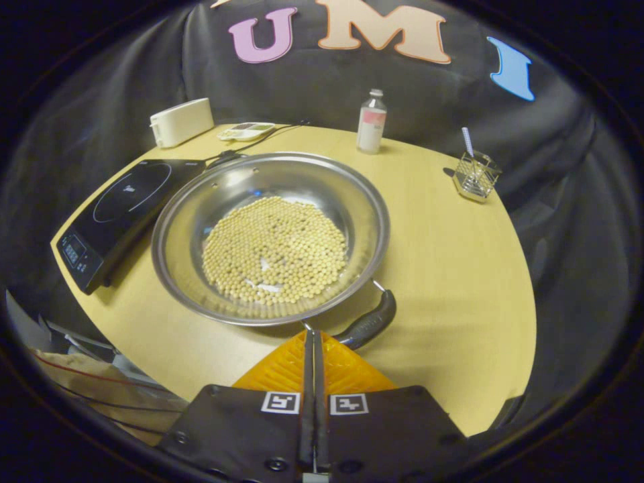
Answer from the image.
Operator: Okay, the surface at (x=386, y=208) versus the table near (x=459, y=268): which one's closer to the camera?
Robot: surface at (x=386, y=208)
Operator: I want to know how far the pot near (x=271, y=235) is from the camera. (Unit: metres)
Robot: 0.286
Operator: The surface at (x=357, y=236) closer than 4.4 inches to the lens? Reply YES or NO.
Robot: NO.
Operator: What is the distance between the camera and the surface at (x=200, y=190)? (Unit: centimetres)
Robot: 26.5
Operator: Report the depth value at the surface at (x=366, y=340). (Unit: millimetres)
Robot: 152
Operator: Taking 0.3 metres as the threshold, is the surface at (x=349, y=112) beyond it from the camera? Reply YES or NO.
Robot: YES.
